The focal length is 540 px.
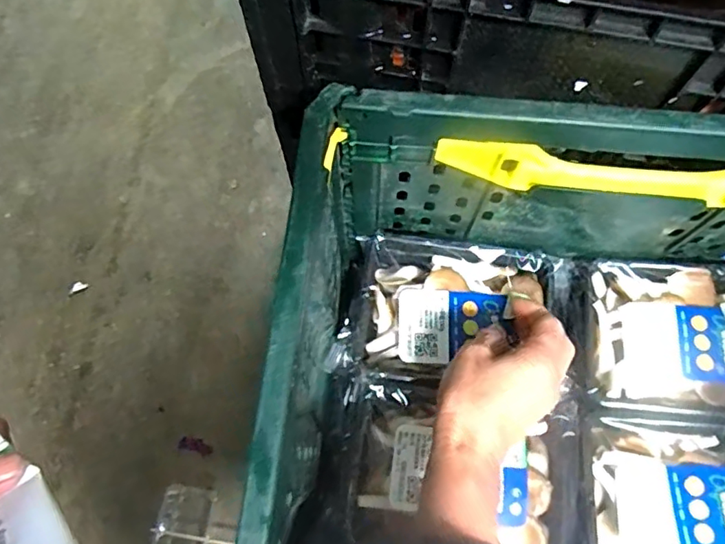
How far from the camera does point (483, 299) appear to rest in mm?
460

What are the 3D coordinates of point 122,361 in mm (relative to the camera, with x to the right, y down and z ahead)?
(-549, 203, 1244)

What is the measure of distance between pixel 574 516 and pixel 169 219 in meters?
1.222

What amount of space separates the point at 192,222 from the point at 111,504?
26.33 inches

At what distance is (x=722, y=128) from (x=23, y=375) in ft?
4.517

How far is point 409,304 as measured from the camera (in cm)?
45.4

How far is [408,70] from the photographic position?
353mm

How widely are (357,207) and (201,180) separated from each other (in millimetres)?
1108

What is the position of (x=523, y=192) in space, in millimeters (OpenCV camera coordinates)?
(112, -56, 379)

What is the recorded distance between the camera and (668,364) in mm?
440

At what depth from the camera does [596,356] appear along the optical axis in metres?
0.452

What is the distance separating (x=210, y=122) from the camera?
4.826 feet

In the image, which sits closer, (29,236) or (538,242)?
(538,242)

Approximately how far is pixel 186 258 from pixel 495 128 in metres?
1.168

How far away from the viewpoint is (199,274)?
1329mm

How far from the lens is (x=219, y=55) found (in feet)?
4.952

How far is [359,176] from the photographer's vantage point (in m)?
0.372

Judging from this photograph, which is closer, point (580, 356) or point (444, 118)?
point (444, 118)

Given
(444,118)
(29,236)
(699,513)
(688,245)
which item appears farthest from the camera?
(29,236)

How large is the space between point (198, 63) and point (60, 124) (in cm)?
40.5

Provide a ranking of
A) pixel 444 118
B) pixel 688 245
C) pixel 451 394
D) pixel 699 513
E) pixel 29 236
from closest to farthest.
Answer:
pixel 444 118 < pixel 451 394 < pixel 699 513 < pixel 688 245 < pixel 29 236

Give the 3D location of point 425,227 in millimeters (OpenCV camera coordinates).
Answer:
(54, -39, 468)

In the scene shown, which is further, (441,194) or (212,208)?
(212,208)
